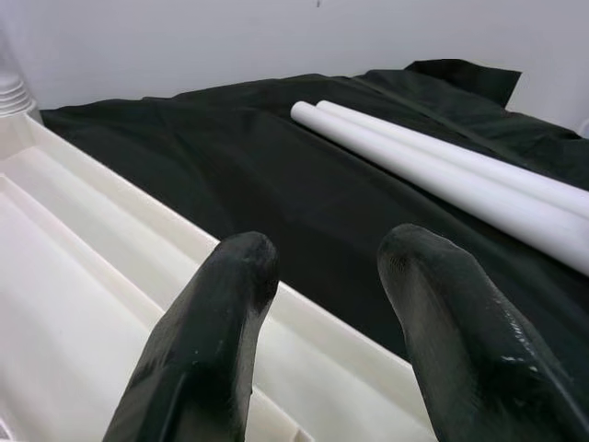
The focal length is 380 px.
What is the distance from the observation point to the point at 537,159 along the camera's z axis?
0.400 m

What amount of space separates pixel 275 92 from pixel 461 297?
1.526ft

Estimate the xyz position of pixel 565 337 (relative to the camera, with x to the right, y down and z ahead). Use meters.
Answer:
(0.165, 0.073, 0.223)

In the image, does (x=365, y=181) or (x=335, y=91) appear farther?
(x=335, y=91)

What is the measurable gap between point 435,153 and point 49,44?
42.0 centimetres

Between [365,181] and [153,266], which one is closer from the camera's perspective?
[153,266]

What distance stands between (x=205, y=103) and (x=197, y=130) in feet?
0.243

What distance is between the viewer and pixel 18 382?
178 millimetres

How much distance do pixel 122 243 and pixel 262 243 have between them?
197 millimetres

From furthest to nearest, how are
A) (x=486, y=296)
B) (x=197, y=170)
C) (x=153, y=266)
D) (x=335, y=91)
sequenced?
1. (x=335, y=91)
2. (x=197, y=170)
3. (x=153, y=266)
4. (x=486, y=296)

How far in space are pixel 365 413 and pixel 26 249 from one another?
0.756 ft

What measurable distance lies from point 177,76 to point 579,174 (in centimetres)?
47.2

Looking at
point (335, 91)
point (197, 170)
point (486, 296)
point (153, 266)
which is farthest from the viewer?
point (335, 91)

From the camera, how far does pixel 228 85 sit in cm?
50.4

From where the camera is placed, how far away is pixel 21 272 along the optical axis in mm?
227

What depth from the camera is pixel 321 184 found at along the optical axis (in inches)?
13.23

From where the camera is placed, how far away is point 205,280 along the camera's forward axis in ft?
0.238

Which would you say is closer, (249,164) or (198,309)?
(198,309)

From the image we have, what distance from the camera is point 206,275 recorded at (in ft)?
0.243

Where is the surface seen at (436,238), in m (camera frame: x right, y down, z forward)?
(0.033, 0.005, 0.086)

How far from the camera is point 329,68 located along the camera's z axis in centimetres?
57.3

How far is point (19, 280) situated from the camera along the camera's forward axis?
222 millimetres

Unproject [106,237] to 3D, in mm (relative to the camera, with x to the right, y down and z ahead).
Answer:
(-131, 13, 258)
